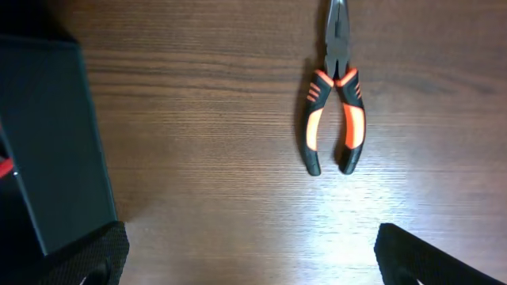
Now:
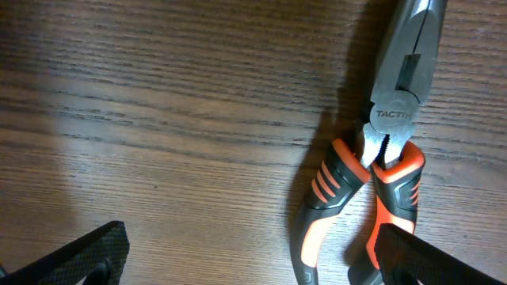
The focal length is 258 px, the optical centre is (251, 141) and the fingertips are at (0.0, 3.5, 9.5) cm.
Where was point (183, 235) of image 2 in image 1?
[234, 150]
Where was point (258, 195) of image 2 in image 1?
[278, 113]
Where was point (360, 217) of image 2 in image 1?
[337, 123]
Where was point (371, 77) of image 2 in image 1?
[324, 33]
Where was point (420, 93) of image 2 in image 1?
[346, 38]
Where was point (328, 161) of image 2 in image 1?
[313, 80]
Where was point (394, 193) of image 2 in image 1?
[347, 91]
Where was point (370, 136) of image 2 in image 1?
[329, 61]
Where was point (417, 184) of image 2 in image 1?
[358, 84]
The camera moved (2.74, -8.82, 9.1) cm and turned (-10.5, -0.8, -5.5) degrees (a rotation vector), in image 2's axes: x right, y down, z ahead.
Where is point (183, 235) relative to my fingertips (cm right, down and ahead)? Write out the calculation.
Same point in image 1: (234, 150)
Lens distortion: small
With the camera's turn undone = (234, 150) rotated by (10.5, 0.8, 5.5) degrees = (239, 101)
Shift in y = 101 - 235 = -134 px
Pixels from centre = 101 - 141 = -40 px
Depth = (focal length * move down - pixels from centre * move ahead) / shift = (258 * (-8.82) - (-40) * 9.1) / (-134) = (-2275.56 - (-364)) / (-134) = -1911.56 / (-134) = 14.3 cm
Right of the camera = (x - centre x) * depth / focal length = (183 - 251) * 14.3 / 258 = -3.8 cm
Down from the camera = (y - centre y) * depth / focal length = (235 - 141) * 14.3 / 258 = 5.2 cm
From the fingertips = (right, down, depth) - fingertips = (-3.8, 5.2, 14.3) - (0.0, 3.5, 9.5) = (-3.8, 1.7, 4.8) cm
Between the fingers? no
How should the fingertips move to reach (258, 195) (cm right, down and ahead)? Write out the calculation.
Same point in image 1: (278, 113)
Lens distortion: small
With the camera's turn undone = (278, 113) rotated by (10.5, 0.8, 5.5) degrees = (288, 67)
Shift in y = 67 - 195 = -128 px
Pixels from centre = 67 - 141 = -74 px
Depth = (focal length * move down - pixels from centre * move ahead) / shift = (258 * (-8.82) - (-74) * 9.1) / (-128) = (-2275.56 - (-673.4)) / (-128) = -1602.16 / (-128) = 12.5 cm
Right of the camera = (x - centre x) * depth / focal length = (258 - 251) * 12.5 / 258 = 0.3 cm
Down from the camera = (y - centre y) * depth / focal length = (195 - 141) * 12.5 / 258 = 2.6 cm
From the fingertips = (right, down, depth) - fingertips = (0.3, 2.6, 12.5) - (0.0, 3.5, 9.5) = (0.3, -0.9, 3.0) cm
Between the fingers? no
